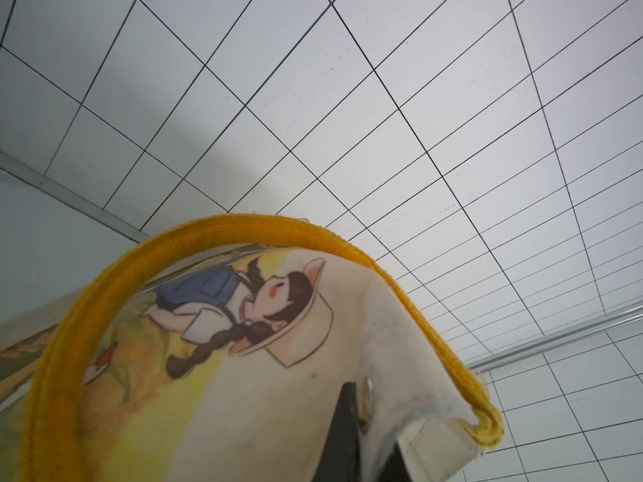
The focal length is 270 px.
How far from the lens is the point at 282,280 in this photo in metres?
0.140

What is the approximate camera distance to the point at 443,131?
0.375m

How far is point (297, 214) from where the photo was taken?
0.489m

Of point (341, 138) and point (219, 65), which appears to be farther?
point (341, 138)

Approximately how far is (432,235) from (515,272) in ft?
0.795

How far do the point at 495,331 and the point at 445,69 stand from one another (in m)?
0.696

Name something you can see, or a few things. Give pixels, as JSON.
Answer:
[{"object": "yellow handle", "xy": [250, 223]}]

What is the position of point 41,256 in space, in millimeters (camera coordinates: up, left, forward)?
(-19, 366, 413)

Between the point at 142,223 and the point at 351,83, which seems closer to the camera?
the point at 351,83

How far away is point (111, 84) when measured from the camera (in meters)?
0.370

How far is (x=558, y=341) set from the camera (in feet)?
2.345

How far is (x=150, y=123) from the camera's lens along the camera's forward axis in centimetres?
39.9

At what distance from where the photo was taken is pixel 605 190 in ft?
1.362

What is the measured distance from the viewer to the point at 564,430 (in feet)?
2.045

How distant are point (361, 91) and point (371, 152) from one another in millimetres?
81

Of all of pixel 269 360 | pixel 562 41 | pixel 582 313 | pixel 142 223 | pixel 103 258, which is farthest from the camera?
pixel 582 313

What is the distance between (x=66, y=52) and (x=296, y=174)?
28.3cm

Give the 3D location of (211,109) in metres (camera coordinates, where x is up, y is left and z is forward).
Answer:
(0.163, 0.142, 0.381)
